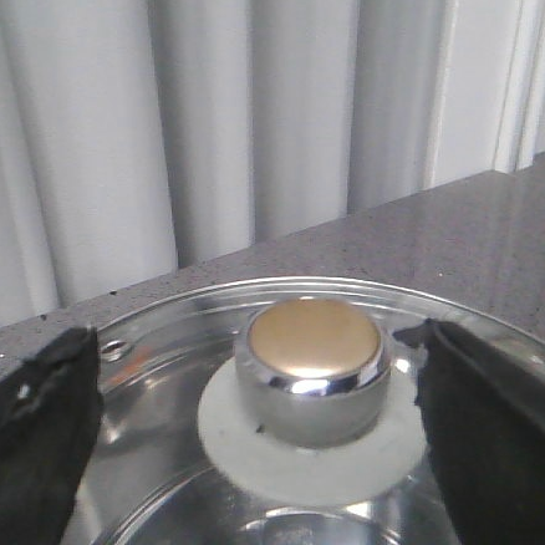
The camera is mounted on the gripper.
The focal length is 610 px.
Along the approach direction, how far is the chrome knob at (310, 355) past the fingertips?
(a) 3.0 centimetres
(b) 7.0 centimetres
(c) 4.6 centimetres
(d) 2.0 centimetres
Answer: c
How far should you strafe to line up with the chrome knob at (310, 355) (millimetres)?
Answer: Right by 15 millimetres
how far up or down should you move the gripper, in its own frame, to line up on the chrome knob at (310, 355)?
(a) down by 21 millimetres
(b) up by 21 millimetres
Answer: a
